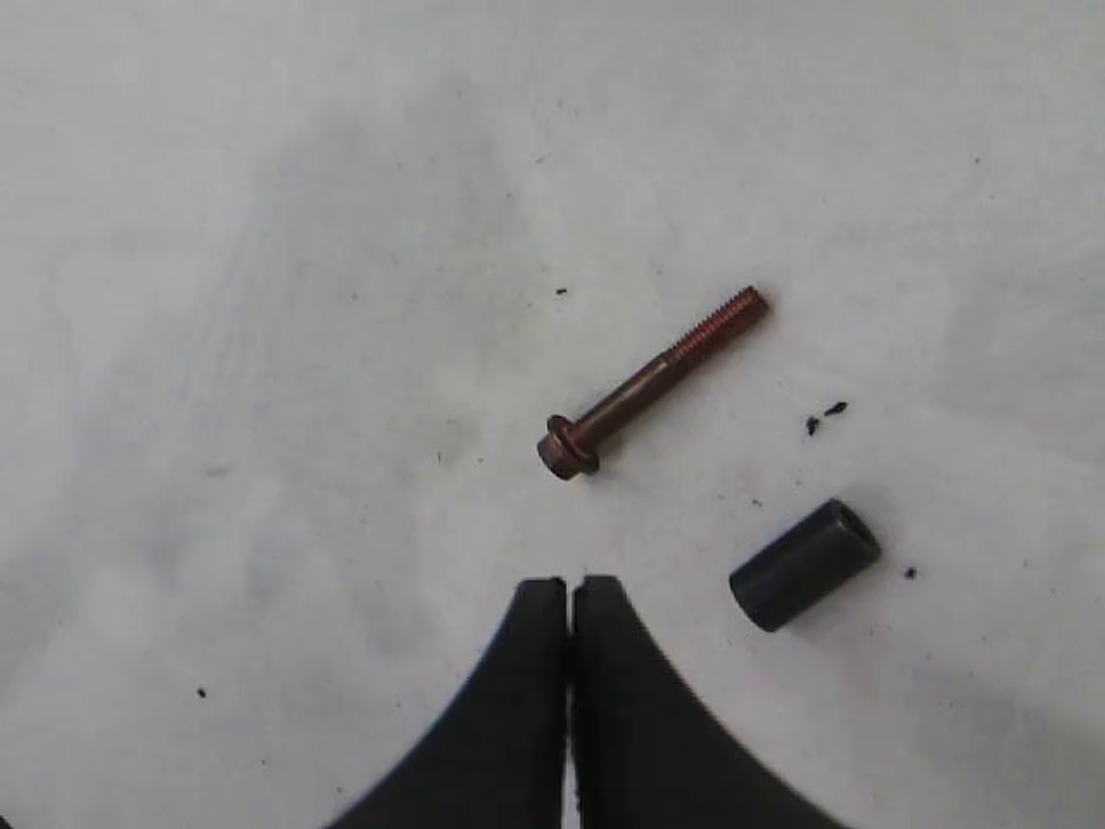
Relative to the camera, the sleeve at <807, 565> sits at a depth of 19.7 centimeters.
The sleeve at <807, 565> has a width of 1.7 centimeters.
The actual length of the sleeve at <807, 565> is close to 3.5 centimeters.
